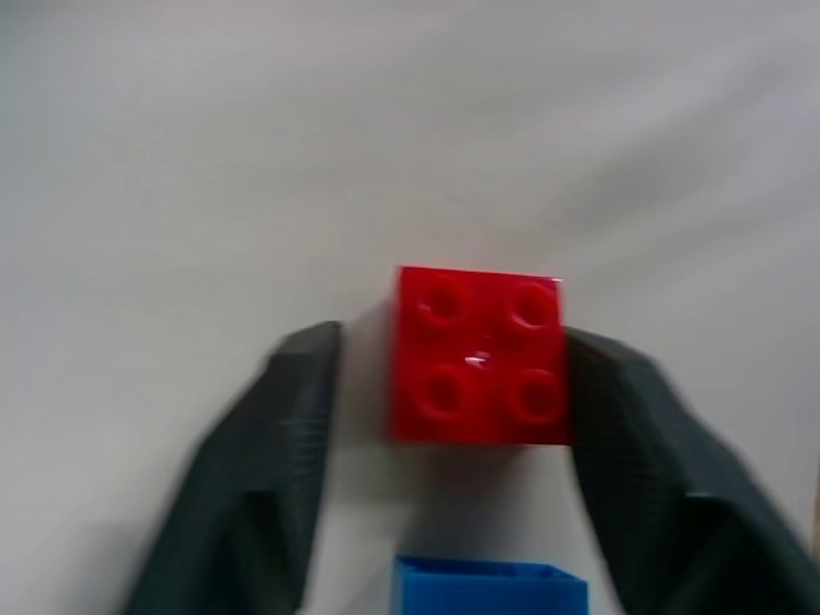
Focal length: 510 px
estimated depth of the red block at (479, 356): 0.091 m
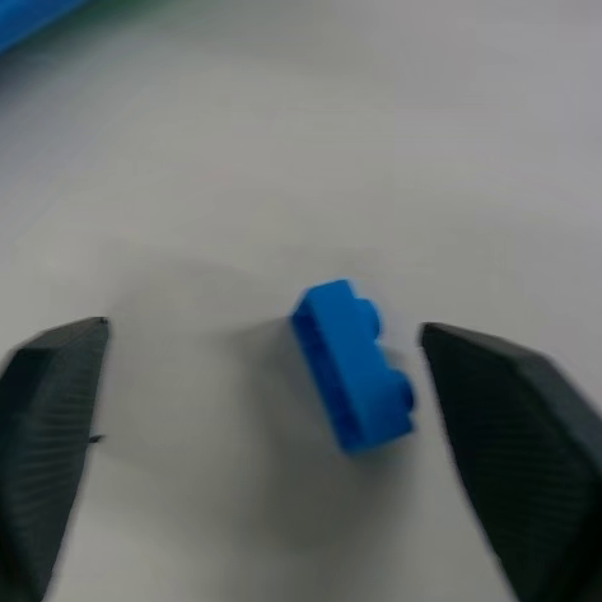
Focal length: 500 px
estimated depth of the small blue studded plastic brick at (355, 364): 0.094 m
